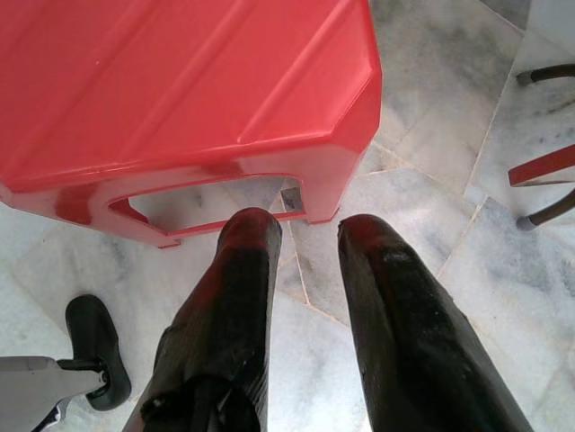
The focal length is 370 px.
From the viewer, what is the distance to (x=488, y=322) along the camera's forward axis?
63.8 centimetres

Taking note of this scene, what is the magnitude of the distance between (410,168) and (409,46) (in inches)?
8.99

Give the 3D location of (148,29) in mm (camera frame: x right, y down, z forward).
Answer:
(-78, -107, 210)

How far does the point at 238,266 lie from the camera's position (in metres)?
0.070

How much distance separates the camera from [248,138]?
0.207 meters

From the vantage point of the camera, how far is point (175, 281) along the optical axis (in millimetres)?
627

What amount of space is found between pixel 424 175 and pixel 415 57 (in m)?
0.219

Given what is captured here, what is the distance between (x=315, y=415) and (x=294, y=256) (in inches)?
10.76

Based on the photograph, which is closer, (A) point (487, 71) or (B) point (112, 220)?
(B) point (112, 220)

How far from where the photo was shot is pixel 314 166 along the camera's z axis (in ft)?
0.818

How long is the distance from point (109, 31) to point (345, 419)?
0.649 m

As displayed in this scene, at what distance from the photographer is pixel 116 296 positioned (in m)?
0.625

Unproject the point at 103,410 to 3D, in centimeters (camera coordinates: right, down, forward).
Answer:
(-29.7, 32.7, 60.1)

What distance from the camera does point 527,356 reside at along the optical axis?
0.637 metres

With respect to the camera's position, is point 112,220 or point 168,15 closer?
point 168,15

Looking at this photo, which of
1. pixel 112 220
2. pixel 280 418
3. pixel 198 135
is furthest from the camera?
pixel 280 418

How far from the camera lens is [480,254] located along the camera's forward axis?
0.644m

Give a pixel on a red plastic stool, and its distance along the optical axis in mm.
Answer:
[180, 81], 209 mm
